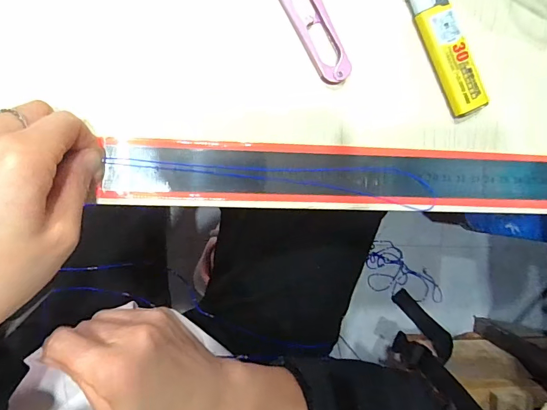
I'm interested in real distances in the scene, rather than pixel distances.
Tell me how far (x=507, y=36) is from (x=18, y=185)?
0.294 metres

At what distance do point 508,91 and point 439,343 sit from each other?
2.135ft

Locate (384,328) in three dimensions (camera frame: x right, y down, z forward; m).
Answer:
(0.216, 0.242, 0.814)

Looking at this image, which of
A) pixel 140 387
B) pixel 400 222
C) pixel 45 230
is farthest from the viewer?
pixel 400 222

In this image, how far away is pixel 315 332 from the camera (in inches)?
15.99

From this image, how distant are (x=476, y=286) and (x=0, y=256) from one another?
881 mm

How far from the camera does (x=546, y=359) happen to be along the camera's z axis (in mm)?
728

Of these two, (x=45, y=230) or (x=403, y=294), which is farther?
(x=403, y=294)

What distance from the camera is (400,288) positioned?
0.814 m

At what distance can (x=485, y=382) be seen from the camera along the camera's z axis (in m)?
0.736

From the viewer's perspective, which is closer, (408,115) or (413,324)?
(408,115)

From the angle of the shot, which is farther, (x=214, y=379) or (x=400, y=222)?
(x=400, y=222)

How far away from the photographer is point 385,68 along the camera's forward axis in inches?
9.59

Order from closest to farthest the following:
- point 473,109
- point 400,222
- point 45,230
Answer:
point 45,230 → point 473,109 → point 400,222

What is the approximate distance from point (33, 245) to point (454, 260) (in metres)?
0.815

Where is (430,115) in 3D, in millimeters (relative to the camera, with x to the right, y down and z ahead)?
(98, -57, 254)

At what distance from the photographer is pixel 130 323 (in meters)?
0.243

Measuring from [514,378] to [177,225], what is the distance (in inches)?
25.46

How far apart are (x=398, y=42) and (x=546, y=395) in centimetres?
78.5

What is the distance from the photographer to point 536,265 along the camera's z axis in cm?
84.1

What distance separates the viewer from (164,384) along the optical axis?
9.14 inches

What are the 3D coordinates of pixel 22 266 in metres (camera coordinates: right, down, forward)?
(-0.100, 0.024, 0.151)

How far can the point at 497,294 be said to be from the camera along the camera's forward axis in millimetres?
850
